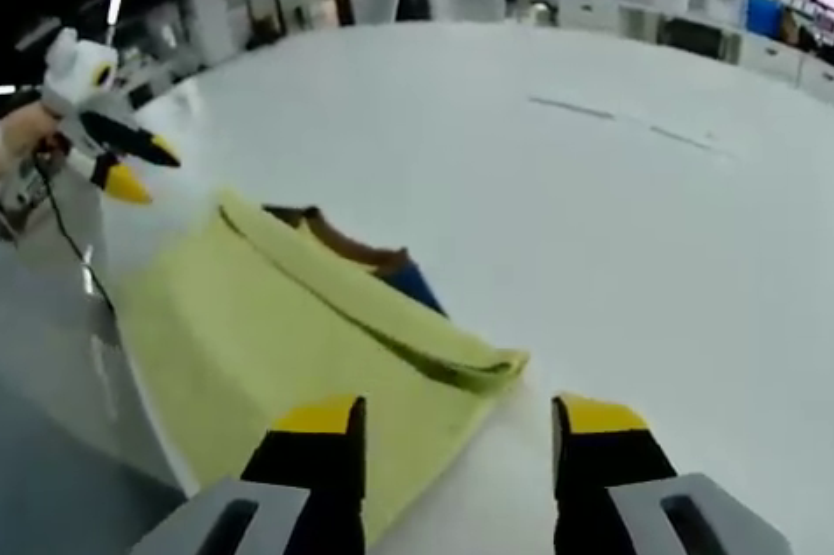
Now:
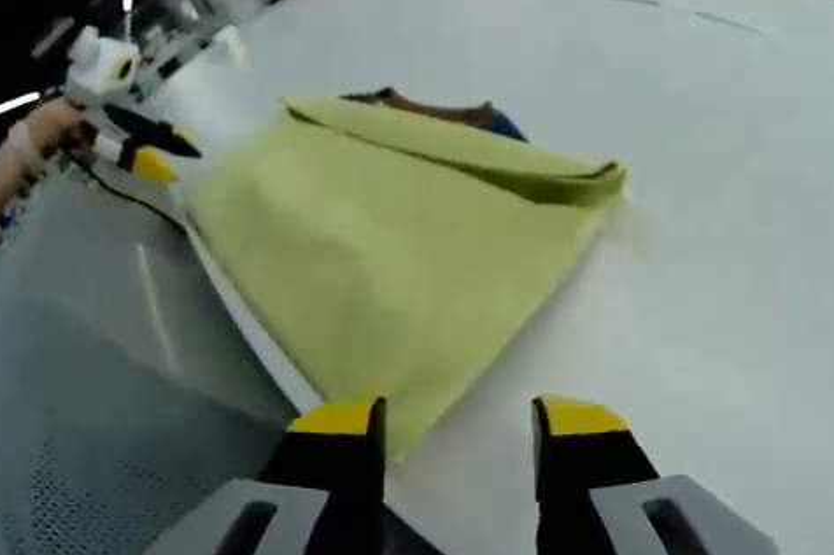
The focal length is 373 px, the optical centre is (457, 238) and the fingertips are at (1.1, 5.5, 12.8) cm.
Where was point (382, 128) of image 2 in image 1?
[301, 261]
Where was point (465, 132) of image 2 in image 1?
[377, 287]
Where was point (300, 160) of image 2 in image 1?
[221, 276]
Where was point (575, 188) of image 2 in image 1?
[469, 376]
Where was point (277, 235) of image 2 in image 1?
[191, 359]
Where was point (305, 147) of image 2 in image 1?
[227, 262]
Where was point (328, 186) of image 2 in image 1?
[241, 318]
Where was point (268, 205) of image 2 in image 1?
[185, 323]
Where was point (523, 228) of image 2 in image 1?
[417, 406]
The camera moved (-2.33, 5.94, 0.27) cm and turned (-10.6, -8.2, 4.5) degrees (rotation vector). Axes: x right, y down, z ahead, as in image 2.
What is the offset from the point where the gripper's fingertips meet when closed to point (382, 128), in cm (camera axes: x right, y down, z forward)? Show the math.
Same point in image 1: (301, 261)
Lens distortion: too large to triangulate
Depth ≈ 27.9 cm
Right of the camera ≈ -5.9 cm
Down from the camera ≈ -8.6 cm
Offset = (right, down, depth) - fingertips = (-5.9, -8.6, 27.9) - (1.1, 5.5, 12.8) = (-7.0, -14.1, 15.1) cm
Between the fingers? no
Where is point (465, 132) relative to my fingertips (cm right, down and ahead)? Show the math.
Same point in image 1: (377, 287)
Lens distortion: small
With the camera's turn undone = (377, 287) rotated by (10.6, 8.2, -4.5) degrees = (433, 221)
Shift in y = 221 - 132 = 89 px
Pixels from centre = 221 - 238 = -17 px
Depth = (focal length * move down - pixels from centre * move ahead) / shift = (373 * 5.94 - (-17) * 0.27) / 89 = (2215.62 - (-4.59)) / 89 = 2220.21 / 89 = 24.9 cm
Right of the camera ≈ 0.5 cm
Down from the camera ≈ -7.3 cm
Offset = (right, down, depth) - fingertips = (0.5, -7.3, 24.9) - (1.1, 5.5, 12.8) = (-0.6, -12.8, 12.1) cm
Between the fingers? no
